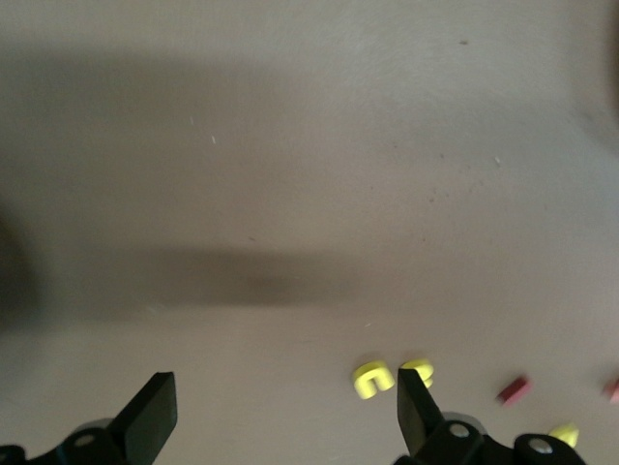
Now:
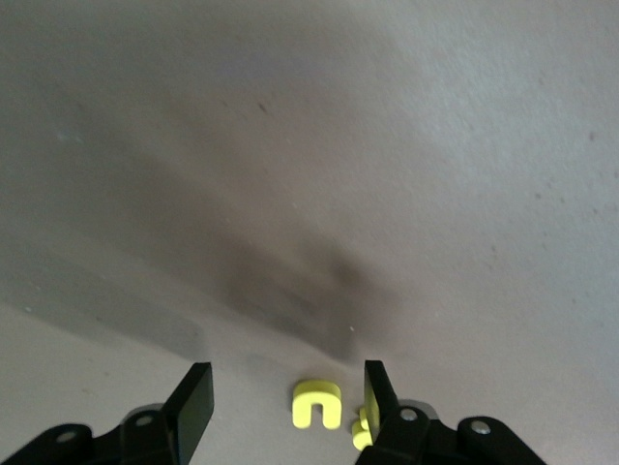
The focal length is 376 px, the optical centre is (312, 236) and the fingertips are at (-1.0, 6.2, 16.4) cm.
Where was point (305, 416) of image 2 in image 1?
[367, 389]
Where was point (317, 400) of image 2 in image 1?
[371, 376]
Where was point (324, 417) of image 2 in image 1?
[380, 384]
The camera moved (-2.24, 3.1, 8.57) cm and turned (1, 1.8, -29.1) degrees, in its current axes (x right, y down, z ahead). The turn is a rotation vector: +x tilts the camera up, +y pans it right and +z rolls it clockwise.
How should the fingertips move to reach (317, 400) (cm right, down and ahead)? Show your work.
Same point in image 1: (371, 376)
Lens distortion: small
Without the rotation = (371, 376) rotated by (-1, -1.8, 29.1) degrees = (282, 391)
Disparity in x = 282 - 317 = -35 px
Pixels from centre = 282 - 312 = -30 px
Depth = (focal length × move right - pixels from centre × move ahead) / disparity = (376 × (-2.24) - (-30) × 8.57) / (-35) = (-842.24 - (-257.1)) / (-35) = -585.14 / (-35) = 16.7 cm
Right of the camera = (x - centre x) × depth / focal length = (317 - 312) × 16.7 / 376 = 0.2 cm
Down from the camera = (y - centre y) × depth / focal length = (400 - 236) × 16.7 / 376 = 7.3 cm
Offset = (right, down, depth) - fingertips = (0.2, 7.3, 16.7) - (-1.0, 6.2, 16.4) = (1.2, 1.1, 0.3) cm
Between the fingers? maybe
